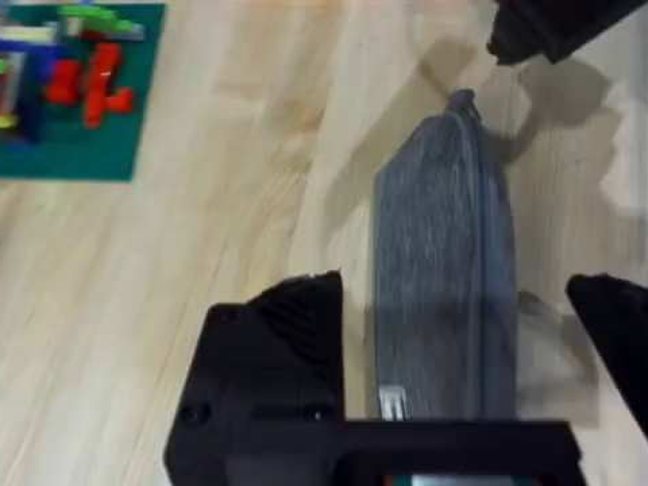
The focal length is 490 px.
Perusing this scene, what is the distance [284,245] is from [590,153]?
21.9 centimetres

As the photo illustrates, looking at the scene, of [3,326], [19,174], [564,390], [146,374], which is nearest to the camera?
[564,390]

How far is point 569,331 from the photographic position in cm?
30.0

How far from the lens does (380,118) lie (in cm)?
35.7

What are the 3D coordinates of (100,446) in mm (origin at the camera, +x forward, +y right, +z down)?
(322, -144, 131)

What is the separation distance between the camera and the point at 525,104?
0.345m

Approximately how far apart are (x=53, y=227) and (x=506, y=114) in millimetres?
338

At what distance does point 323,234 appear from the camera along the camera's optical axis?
0.338m

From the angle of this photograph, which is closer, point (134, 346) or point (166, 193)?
point (134, 346)

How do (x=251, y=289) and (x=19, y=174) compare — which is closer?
(x=251, y=289)

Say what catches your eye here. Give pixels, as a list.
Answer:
- pencil pouch (442, 270)

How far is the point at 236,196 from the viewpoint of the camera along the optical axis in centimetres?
35.5

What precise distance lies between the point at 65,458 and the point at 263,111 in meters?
0.271

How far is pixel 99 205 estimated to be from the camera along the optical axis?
367 mm

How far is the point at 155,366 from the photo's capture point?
0.330 meters

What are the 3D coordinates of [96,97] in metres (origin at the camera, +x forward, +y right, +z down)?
(0.376, -0.170, -0.108)

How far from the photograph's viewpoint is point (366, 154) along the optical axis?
35.0 centimetres

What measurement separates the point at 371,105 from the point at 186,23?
0.169 metres
